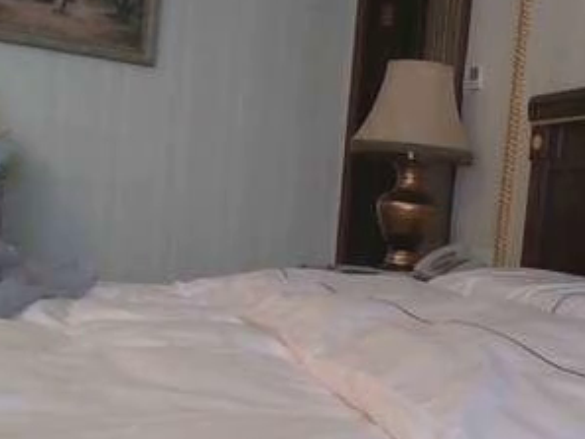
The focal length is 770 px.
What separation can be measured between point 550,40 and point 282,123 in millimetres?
1740

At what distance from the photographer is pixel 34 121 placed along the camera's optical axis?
3528 mm

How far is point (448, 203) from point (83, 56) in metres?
1.78

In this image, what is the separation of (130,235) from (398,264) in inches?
59.09

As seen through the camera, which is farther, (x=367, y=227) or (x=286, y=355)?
(x=367, y=227)

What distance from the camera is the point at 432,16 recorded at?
3.07 meters

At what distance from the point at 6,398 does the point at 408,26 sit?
3.45 m

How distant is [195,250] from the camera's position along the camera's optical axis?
147.30 inches

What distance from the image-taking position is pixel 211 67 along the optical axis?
3.74 meters

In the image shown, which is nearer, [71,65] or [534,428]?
[534,428]

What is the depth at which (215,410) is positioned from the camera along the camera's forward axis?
2.206 feet

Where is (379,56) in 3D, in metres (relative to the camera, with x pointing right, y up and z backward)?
(0.434, 0.800, -3.843)

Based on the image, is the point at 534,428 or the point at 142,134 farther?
the point at 142,134

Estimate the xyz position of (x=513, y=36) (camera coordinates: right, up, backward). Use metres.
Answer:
(0.730, 0.606, -2.531)

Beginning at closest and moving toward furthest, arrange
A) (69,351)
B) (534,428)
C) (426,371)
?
(534,428), (426,371), (69,351)

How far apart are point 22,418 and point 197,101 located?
10.425ft

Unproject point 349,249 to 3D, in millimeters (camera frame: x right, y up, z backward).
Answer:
(289, -149, -3830)

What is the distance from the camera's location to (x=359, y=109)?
385.1cm

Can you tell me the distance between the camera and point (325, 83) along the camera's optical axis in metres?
3.90

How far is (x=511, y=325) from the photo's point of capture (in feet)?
2.85

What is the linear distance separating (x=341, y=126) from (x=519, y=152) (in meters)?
1.61

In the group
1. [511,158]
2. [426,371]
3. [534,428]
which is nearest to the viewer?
[534,428]

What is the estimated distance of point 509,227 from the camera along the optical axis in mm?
2424
